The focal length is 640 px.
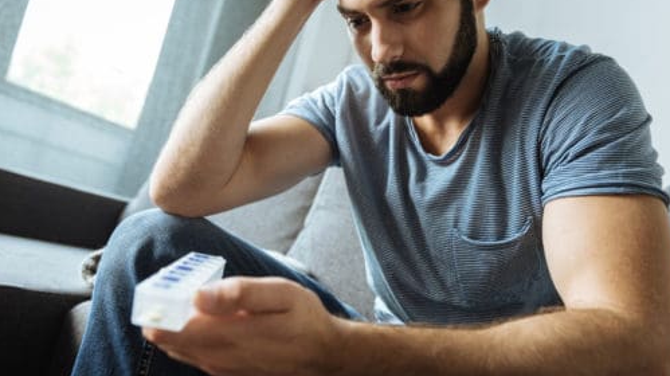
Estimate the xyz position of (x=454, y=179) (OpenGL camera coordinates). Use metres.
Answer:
(0.17, 0.01, -0.95)

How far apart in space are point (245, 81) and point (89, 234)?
979mm

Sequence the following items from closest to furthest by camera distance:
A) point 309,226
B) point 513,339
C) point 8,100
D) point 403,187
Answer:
point 513,339
point 403,187
point 309,226
point 8,100

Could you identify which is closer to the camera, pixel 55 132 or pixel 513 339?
pixel 513 339

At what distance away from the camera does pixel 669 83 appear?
1.66 metres

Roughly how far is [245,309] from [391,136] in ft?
1.90

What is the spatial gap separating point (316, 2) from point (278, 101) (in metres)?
1.44

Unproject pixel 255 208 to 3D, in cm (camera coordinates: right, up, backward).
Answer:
(-21, -6, -171)

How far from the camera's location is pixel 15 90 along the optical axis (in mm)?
1892

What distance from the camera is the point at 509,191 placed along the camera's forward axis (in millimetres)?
902

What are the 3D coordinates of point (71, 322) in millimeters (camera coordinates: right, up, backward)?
(-442, -227, -1058)

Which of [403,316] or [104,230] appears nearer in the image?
[403,316]

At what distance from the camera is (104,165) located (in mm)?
2180

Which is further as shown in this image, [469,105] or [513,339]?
[469,105]

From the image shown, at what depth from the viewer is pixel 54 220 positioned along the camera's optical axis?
166 centimetres

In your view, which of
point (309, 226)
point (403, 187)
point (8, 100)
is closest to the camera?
point (403, 187)

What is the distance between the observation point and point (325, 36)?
94.2 inches

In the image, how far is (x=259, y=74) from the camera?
3.29 ft

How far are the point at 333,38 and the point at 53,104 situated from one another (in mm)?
1025

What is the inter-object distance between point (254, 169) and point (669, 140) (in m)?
1.15

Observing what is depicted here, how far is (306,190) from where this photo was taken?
170 centimetres

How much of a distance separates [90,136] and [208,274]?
170cm

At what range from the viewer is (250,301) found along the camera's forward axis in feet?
1.64
